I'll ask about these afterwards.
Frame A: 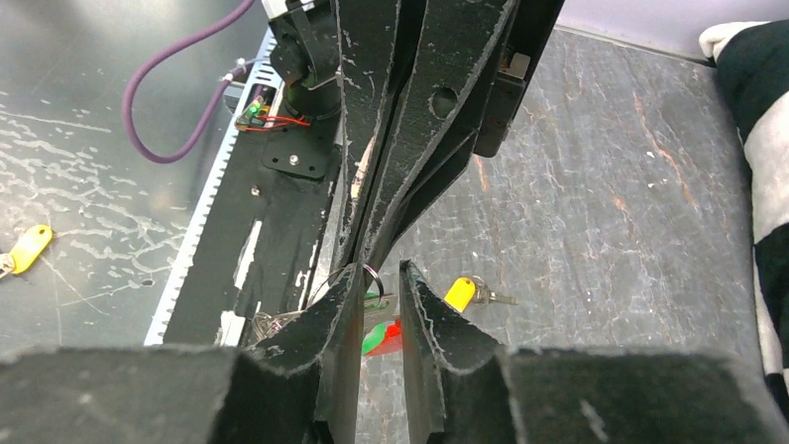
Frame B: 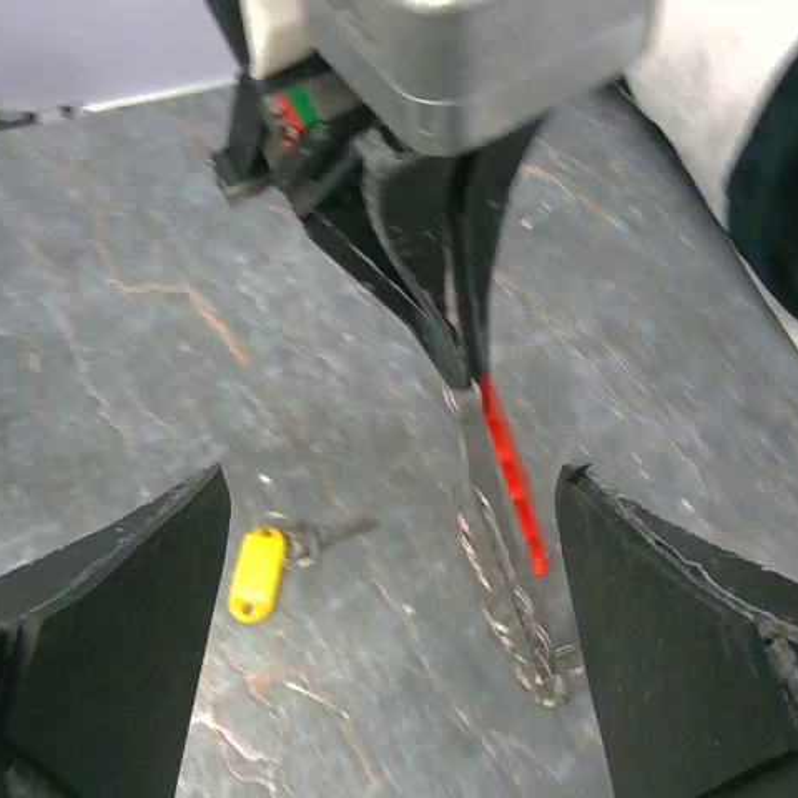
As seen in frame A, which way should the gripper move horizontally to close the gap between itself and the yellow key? Left.
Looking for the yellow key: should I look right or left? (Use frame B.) Left.
